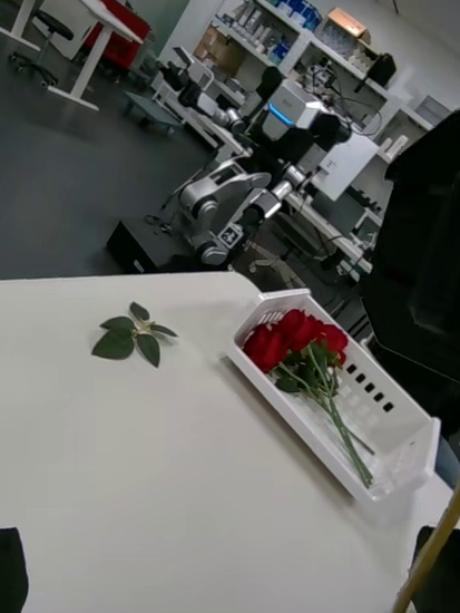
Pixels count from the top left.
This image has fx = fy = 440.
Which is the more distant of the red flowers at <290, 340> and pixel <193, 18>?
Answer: Pixel <193, 18> is more distant.
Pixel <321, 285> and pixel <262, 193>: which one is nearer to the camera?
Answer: Pixel <262, 193>, it seems.
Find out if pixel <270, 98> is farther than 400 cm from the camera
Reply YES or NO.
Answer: NO
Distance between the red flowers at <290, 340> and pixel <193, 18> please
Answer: Roughly 661 cm in a straight line.
